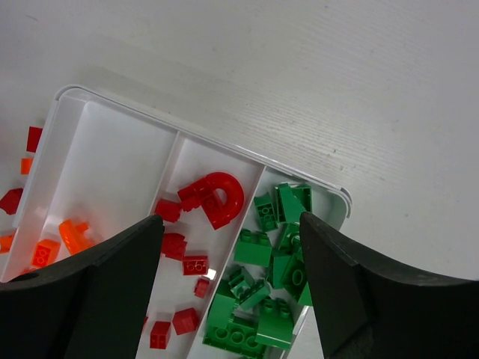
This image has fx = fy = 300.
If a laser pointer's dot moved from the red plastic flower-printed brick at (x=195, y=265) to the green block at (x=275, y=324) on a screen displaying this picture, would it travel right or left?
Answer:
right
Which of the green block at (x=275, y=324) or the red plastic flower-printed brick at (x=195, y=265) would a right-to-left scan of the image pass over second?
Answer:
the red plastic flower-printed brick
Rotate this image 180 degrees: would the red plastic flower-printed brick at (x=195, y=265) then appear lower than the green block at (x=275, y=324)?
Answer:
yes
